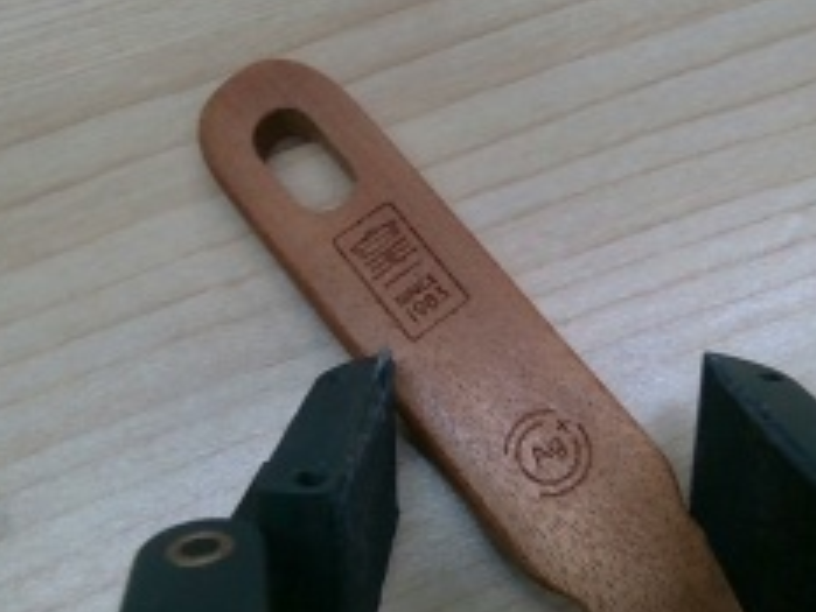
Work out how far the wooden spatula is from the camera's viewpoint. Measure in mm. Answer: 105 mm
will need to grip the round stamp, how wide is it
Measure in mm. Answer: 11 mm
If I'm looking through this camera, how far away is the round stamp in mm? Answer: 104 mm
